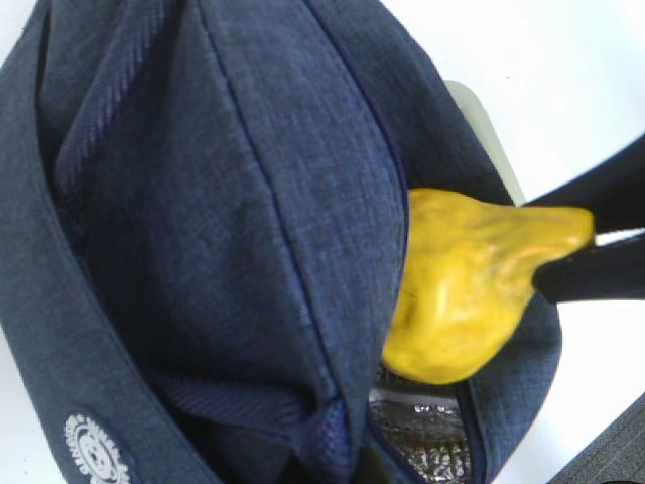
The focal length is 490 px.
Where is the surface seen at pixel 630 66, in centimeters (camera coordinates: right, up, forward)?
(30.4, 15.8, 49.4)

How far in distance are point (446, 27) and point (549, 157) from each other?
144 millimetres

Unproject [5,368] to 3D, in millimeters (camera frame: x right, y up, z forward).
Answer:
(-178, -80, 281)

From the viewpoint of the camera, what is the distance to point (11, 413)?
0.28 metres

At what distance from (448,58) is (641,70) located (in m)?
0.22

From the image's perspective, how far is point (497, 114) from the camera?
0.43 metres

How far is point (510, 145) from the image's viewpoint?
16.83 inches

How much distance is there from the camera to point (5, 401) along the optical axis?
278 mm

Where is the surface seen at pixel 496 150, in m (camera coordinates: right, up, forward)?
(0.144, 0.062, 0.413)

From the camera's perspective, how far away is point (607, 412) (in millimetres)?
390

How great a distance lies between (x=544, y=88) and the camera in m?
0.45

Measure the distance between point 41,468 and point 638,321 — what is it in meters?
0.45

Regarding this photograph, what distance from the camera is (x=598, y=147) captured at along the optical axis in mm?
458

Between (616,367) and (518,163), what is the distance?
183 mm

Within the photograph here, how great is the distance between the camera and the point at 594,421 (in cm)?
38.6

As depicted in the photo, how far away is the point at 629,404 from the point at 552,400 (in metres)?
0.07

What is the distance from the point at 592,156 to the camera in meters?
0.45

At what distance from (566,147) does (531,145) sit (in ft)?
0.12
